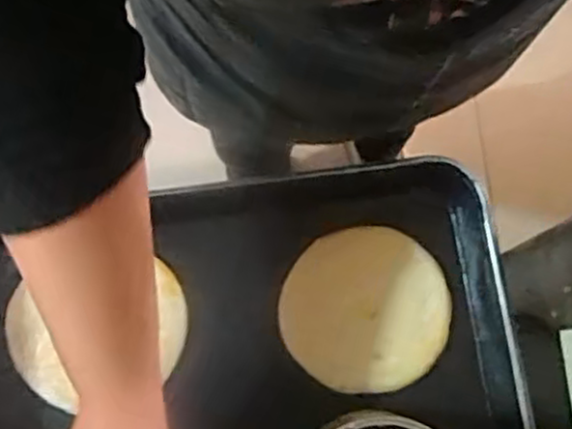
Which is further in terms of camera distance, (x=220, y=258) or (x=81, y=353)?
(x=220, y=258)

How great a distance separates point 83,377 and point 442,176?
0.905 ft

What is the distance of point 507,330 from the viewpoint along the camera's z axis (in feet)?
1.566

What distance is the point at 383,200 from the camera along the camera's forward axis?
1.712ft

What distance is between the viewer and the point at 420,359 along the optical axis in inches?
20.20

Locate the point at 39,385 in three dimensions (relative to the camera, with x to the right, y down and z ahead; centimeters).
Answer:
(-17.6, 12.2, 51.9)

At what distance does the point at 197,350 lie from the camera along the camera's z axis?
52.0cm

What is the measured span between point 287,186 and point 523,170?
1.078 meters

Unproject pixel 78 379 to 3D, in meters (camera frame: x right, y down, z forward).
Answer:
(-0.109, 0.087, 0.382)

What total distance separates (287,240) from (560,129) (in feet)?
3.616

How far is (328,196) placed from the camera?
1.737 ft

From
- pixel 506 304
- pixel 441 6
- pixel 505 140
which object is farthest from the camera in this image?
pixel 505 140

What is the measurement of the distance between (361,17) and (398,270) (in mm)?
218

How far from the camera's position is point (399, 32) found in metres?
0.353

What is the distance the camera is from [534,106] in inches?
58.90

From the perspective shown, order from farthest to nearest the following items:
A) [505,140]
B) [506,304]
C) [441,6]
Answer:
[505,140] > [506,304] > [441,6]

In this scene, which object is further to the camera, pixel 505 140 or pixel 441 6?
pixel 505 140

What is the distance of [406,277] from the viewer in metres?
0.516

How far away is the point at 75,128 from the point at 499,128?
4.293 feet

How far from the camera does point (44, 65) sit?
1.052 feet

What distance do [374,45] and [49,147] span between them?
0.165 metres

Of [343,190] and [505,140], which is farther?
[505,140]

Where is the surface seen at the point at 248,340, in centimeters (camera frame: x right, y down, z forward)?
(-2.7, 9.2, 52.7)
